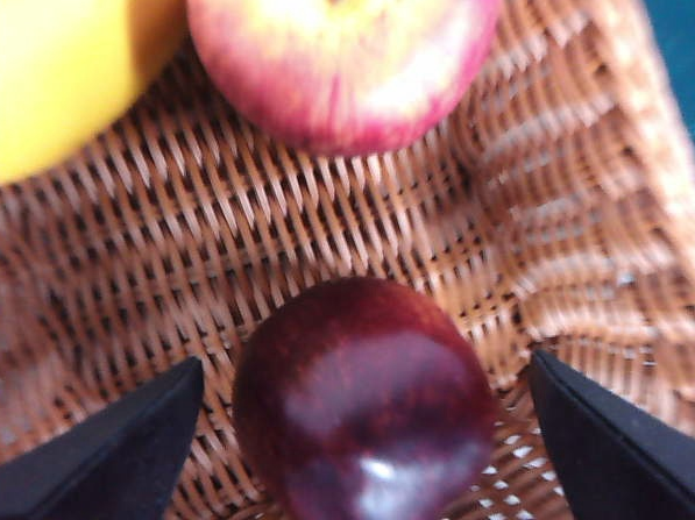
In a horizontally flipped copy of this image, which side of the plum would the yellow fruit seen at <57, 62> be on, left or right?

right

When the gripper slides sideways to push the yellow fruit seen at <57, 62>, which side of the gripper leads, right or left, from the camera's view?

left

